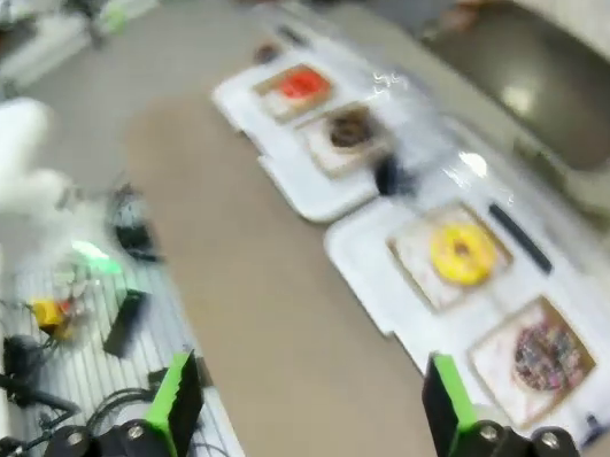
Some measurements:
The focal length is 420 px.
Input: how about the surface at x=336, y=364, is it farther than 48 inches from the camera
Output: No
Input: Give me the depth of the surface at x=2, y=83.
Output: Approx. 324.0 centimeters
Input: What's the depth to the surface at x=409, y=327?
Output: Approx. 54.7 centimeters
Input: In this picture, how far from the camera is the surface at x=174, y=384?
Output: Approx. 11.6 centimeters
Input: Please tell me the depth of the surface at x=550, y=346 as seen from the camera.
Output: Approx. 47.3 centimeters
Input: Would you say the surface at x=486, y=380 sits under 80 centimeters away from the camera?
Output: Yes
